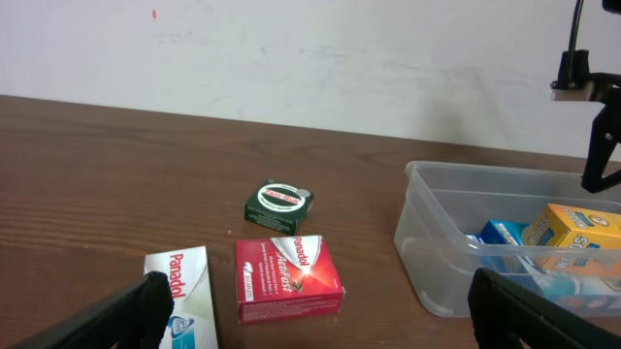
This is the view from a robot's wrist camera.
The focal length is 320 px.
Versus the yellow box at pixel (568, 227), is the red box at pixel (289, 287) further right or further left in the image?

Left.

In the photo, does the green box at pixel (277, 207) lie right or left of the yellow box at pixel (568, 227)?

Left.

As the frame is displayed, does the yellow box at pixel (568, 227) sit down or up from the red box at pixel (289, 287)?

Up.

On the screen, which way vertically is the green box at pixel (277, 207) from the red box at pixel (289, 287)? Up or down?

Up.

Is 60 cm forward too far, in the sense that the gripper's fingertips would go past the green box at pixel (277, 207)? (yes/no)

Yes.

